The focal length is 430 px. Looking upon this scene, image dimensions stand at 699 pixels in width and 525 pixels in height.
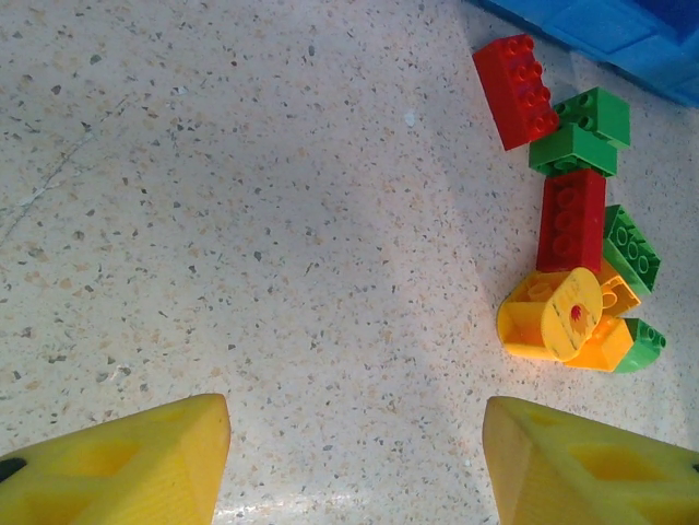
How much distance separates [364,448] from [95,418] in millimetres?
116

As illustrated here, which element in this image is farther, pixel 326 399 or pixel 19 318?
pixel 326 399

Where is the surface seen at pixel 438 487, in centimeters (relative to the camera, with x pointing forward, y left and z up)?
(22.3, -4.7, -11.9)

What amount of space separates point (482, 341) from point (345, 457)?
0.10m

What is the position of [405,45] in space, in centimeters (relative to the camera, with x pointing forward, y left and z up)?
(23.8, -3.2, 12.2)

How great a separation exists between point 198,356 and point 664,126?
440mm

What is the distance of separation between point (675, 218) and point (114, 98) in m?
0.44

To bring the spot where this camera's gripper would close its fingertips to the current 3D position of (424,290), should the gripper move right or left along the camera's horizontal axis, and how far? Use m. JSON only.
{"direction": "right", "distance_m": 0.039}

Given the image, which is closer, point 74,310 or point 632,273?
point 74,310

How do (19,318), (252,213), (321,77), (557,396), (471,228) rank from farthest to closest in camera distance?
1. (557,396)
2. (471,228)
3. (321,77)
4. (252,213)
5. (19,318)

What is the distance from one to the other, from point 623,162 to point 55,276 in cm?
39.0

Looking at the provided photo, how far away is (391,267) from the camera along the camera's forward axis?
0.22m

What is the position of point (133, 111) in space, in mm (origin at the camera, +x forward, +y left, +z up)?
(165, 85, 59)

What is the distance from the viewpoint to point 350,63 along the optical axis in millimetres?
218

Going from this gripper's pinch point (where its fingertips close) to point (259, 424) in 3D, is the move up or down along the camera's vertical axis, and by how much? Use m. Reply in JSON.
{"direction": "down", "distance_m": 0.035}

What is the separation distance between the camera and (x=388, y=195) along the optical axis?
22.3 cm

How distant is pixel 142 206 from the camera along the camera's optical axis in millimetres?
164

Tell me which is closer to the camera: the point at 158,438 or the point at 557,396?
the point at 158,438

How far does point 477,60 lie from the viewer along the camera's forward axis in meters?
0.26

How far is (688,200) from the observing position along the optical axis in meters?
0.40

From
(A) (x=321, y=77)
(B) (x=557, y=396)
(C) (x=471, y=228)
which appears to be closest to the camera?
(A) (x=321, y=77)

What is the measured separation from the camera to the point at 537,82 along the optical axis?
26.3 cm

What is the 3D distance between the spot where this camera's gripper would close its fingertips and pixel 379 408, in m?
0.12

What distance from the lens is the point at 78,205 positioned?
15.3 cm

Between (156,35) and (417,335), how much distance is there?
182mm

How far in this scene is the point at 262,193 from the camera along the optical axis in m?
0.19

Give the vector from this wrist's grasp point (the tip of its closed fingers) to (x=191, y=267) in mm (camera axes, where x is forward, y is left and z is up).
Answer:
(78, 65, 32)
